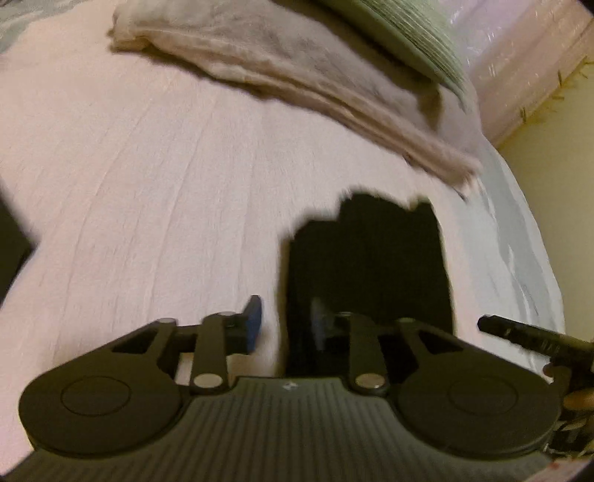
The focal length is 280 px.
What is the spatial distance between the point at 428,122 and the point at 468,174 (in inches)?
6.58

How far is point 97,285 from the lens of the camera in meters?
0.143

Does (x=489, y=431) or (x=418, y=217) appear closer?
(x=489, y=431)

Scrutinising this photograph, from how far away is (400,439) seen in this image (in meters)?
0.042

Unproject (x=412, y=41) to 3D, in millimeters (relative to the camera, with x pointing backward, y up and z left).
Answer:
(-295, 293, -178)

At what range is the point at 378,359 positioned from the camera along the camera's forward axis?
0.072 m

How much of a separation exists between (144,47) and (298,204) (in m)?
0.313

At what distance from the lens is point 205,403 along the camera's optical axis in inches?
2.12

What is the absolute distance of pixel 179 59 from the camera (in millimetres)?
290

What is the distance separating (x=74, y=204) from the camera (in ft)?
0.509

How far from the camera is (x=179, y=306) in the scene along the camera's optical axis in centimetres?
16.5

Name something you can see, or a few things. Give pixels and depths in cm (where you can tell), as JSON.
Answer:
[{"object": "pale pink bedspread", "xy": [149, 185], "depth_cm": 19.3}, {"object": "cream wall", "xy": [557, 148]}, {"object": "folded beige blanket", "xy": [297, 78], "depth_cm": 32.0}, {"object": "folded black garment", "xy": [371, 267]}, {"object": "green checked pillow", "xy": [408, 37], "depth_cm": 29.1}]

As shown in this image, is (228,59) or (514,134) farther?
(514,134)

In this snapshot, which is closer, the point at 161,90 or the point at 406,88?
the point at 161,90

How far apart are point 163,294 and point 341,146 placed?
287 millimetres

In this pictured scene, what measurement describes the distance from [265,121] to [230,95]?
0.184ft

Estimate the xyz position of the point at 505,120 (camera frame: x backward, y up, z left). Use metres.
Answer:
(-1.272, 0.803, -1.409)

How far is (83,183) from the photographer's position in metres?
0.165
